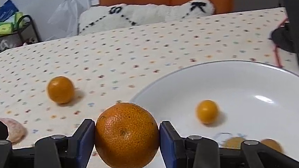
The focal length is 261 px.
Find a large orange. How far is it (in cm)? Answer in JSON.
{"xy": [127, 136], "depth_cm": 12.4}
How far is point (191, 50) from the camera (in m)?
0.41
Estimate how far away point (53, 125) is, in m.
0.32
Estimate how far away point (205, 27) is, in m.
0.47
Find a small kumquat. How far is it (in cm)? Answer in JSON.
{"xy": [207, 111], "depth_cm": 24.7}
